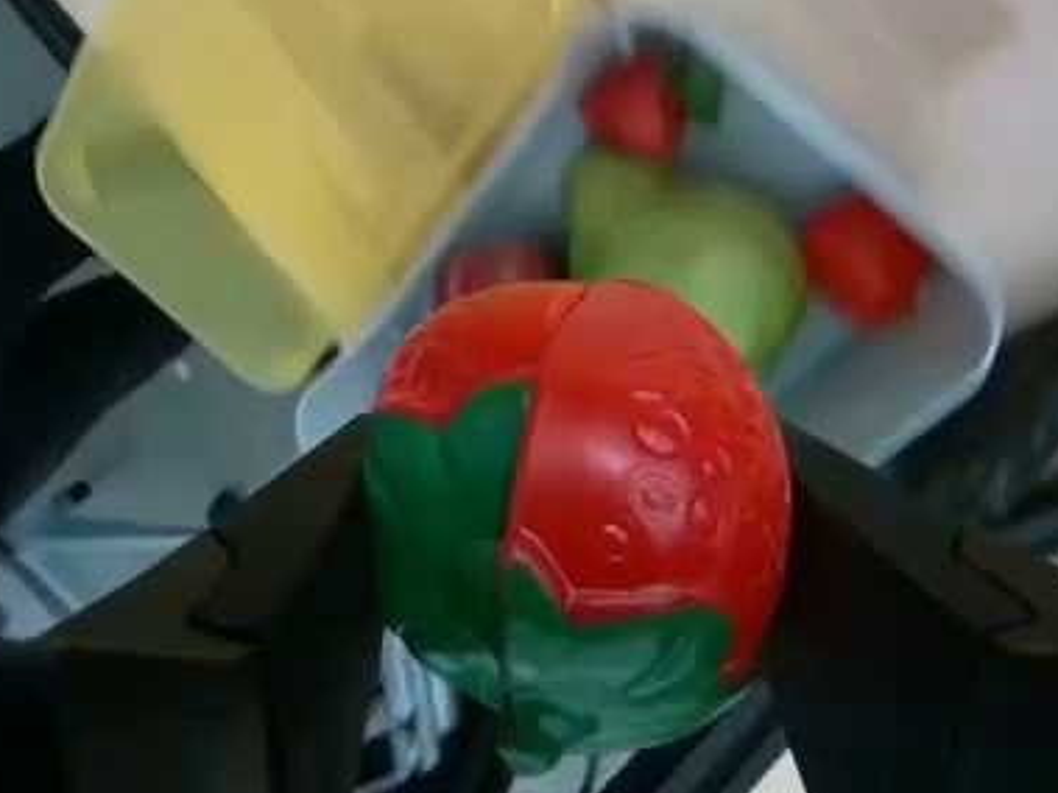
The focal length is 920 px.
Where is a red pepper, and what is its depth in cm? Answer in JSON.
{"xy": [635, 115], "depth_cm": 29.0}
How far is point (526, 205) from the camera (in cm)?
33.6
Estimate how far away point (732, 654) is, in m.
0.077
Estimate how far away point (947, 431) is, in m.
0.271
